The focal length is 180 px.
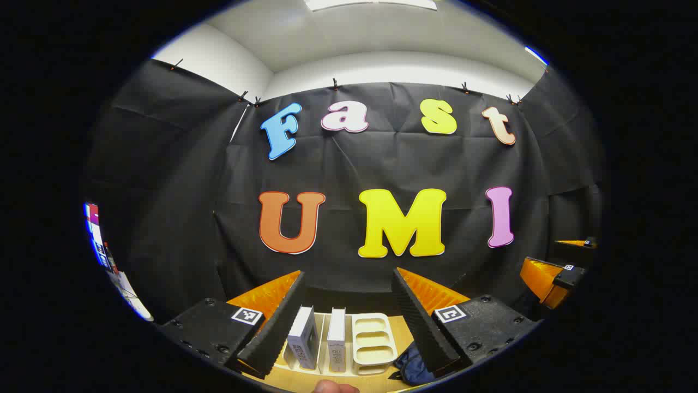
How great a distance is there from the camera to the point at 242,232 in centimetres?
64.3

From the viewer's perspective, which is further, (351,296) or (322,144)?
(322,144)

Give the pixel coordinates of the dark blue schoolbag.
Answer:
(411, 368)

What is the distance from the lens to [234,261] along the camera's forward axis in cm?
63.0

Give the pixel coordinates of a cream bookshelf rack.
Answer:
[376, 341]

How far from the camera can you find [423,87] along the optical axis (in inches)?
24.98

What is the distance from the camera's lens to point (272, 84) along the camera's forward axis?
115.1 cm

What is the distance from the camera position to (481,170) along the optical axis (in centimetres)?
53.4

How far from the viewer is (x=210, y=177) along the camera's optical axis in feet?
2.037

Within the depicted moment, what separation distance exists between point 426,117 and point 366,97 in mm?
307

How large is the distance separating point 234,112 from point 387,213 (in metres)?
1.010

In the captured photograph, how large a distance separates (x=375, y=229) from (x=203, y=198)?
767 millimetres

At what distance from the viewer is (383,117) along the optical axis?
0.667m

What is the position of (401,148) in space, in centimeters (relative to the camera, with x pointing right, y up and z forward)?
(20.7, 22.2, 62.6)

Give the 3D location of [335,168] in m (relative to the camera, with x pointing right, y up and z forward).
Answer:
(-0.052, 0.132, 0.656)

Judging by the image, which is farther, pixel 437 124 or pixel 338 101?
pixel 338 101

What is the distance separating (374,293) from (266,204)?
596 mm

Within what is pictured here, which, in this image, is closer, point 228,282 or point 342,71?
point 228,282

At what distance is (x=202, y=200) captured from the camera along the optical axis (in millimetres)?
578
